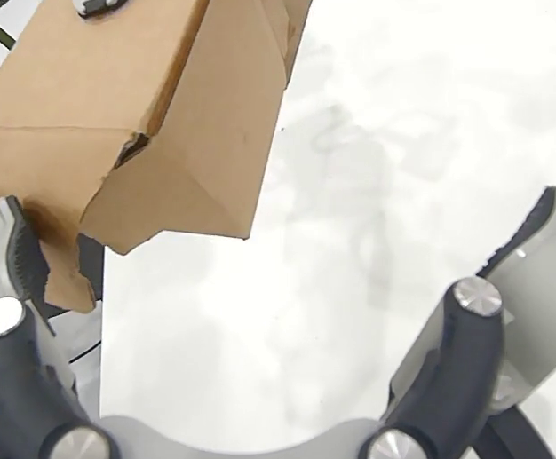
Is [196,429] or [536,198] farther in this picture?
[196,429]

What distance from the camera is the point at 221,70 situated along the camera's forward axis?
14.1 cm

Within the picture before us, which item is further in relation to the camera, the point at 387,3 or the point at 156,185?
the point at 387,3

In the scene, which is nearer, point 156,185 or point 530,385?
point 530,385

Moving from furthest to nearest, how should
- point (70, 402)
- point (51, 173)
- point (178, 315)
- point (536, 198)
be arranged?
point (178, 315) → point (536, 198) → point (51, 173) → point (70, 402)

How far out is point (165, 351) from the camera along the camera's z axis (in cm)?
39.9

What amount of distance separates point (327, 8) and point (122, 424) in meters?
0.49

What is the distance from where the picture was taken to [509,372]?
3.21 inches

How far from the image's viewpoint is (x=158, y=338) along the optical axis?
40.9 centimetres

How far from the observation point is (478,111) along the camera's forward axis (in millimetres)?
334

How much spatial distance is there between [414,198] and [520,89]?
0.12m

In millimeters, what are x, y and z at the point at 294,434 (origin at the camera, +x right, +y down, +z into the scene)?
(11, 142, 316)

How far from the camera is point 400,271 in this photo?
1.058 ft

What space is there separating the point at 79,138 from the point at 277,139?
318 mm

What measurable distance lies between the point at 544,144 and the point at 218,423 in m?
0.32

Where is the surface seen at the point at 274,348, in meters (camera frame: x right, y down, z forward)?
(-0.004, 0.092, 0.349)

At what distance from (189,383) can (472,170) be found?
0.942ft

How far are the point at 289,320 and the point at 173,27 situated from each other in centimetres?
26.8

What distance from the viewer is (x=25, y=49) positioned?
13.9 centimetres

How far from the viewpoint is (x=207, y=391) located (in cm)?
36.3

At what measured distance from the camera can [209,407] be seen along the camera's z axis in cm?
35.7

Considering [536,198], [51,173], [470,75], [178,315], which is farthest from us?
[178,315]

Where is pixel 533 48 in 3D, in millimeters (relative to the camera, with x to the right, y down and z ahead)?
(208, -146, 328)
